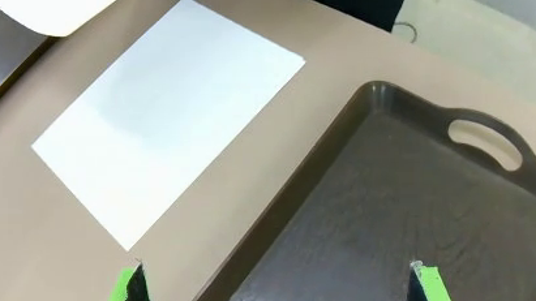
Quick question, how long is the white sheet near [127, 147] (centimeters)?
I'd guess 29.3 cm.
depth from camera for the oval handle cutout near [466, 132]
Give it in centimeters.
I'd estimate 46.4 cm.
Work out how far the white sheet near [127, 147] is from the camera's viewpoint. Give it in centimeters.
53.0 cm, roughly.
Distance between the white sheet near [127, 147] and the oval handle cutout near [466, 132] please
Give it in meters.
About 0.378 m, straight-line.
